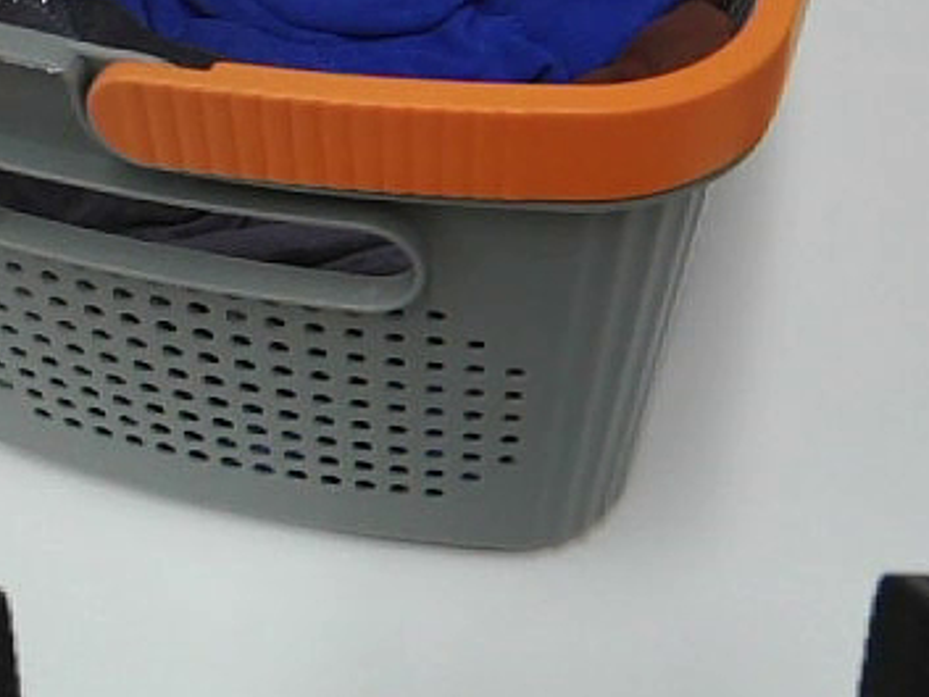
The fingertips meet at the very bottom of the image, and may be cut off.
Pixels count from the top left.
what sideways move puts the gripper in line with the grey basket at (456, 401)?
0.8 cm to the right, more or less.
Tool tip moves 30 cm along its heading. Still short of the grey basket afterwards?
No
